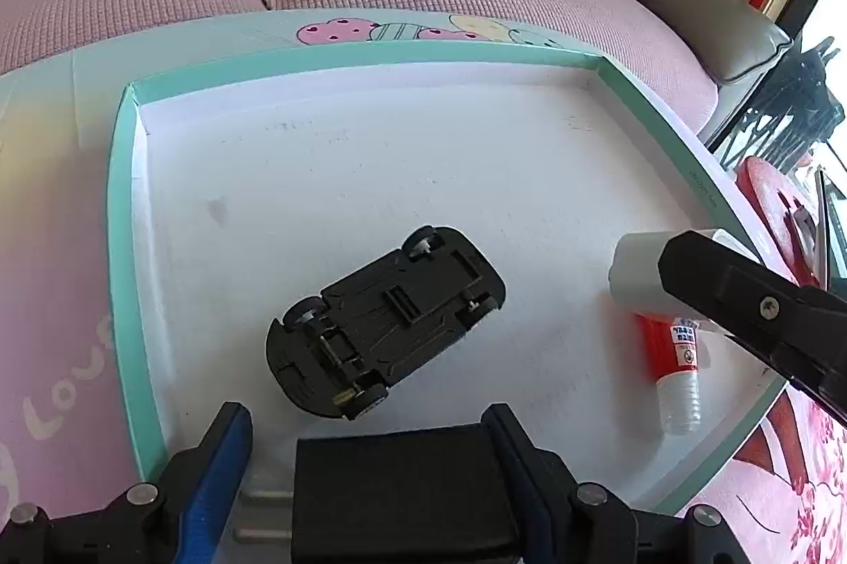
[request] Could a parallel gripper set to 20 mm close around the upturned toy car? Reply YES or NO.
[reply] NO
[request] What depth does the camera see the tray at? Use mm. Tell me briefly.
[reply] About 116 mm.
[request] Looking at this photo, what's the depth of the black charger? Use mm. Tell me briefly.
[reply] Its depth is about 89 mm.
